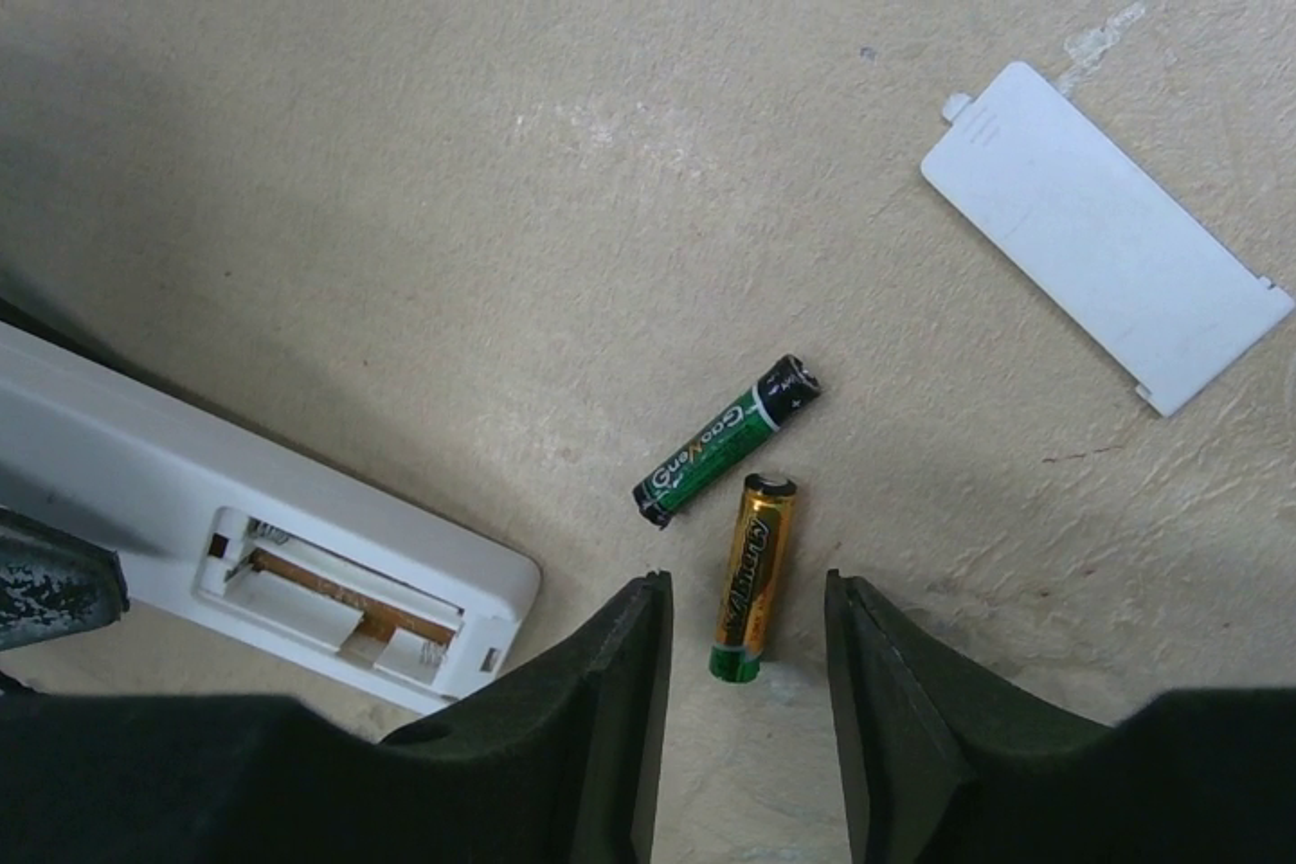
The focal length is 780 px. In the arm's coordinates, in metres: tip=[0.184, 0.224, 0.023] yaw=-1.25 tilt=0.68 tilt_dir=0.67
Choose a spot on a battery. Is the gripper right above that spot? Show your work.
Battery: at (758, 553)
Going straight down, the gripper lands at: (754, 575)
Offset right in the image ≈ 0.000 m
Offset up in the image ≈ 0.004 m
Image right, in the arm's axes = (cos(yaw), sin(yaw)) = (cos(-1.25), sin(-1.25)) = (0.315, -0.949)
Image up, in the arm's axes = (-sin(yaw), cos(yaw)) = (0.949, 0.315)
Move = offset right * image right + offset up * image up = 0.000 * (0.315, -0.949) + 0.004 * (0.949, 0.315) = (0.004, 0.001) m
Goal = tip + move = (0.184, 0.224) + (0.004, 0.001) = (0.188, 0.225) m
Length of the move = sqrt(0.004^2 + 0.001^2) = 0.004 m
Lined up (within 0.02 m)? 0.004 < 0.02, so yes
